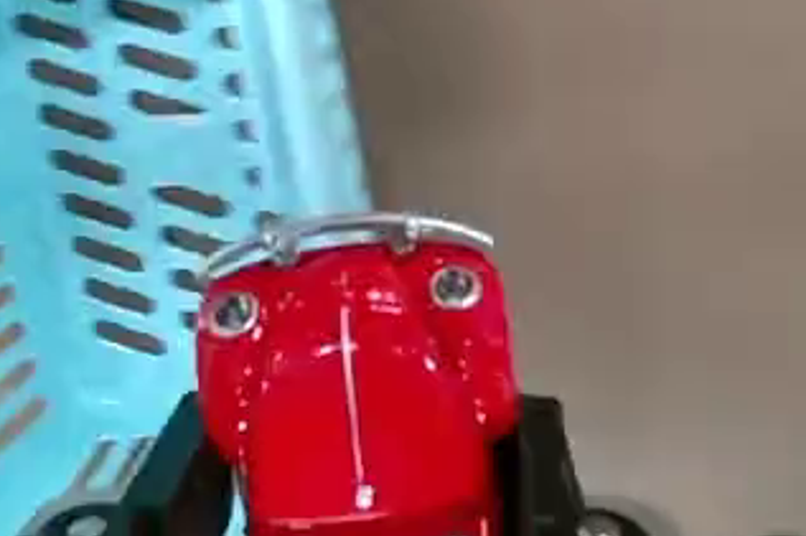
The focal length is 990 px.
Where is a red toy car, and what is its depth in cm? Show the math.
Location: (357, 389)
Edge pixels: (235, 466), (491, 466)
Apparent span = 491 − 235 = 256 px
Actual span ≈ 3.3 cm
Distance from the camera = focal length × actual span ÷ apparent span = 990 × 3.3 ÷ 256 = 12.8 cm
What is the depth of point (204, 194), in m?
0.456
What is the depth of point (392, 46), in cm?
43.3
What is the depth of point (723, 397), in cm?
44.7
